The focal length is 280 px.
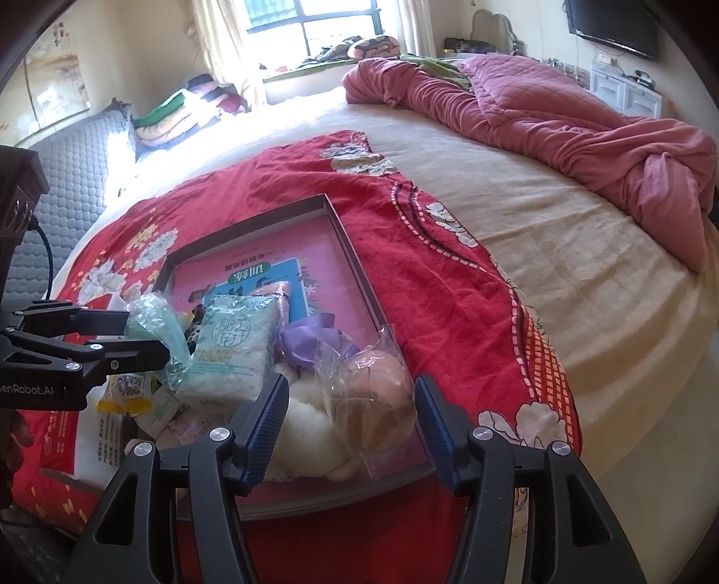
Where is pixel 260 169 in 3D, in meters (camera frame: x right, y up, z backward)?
(-0.187, 0.275, -0.481)

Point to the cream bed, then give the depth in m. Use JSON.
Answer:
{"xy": [561, 247], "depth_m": 0.236}

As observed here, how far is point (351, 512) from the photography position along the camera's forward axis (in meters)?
0.131

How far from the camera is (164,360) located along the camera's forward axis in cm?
13.2

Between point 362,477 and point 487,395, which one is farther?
point 487,395

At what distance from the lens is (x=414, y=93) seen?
23.57 inches

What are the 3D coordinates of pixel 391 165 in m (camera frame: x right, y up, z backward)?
(0.058, 0.226, -0.397)

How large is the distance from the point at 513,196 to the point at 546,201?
5.1cm

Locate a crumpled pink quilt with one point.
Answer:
(561, 117)

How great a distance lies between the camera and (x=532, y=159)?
384 mm

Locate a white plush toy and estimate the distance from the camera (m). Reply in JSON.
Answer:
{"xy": [305, 426], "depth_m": 0.122}

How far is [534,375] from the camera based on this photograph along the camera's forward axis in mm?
157

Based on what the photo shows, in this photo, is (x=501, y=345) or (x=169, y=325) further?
(x=501, y=345)

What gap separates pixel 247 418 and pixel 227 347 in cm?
7.2

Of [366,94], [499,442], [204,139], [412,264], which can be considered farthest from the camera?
[204,139]

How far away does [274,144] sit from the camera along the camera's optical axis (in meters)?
0.638

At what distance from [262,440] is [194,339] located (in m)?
0.107

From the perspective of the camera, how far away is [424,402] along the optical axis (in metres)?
0.098

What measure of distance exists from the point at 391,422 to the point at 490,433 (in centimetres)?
4.7

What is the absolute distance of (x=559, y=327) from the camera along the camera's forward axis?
183 millimetres
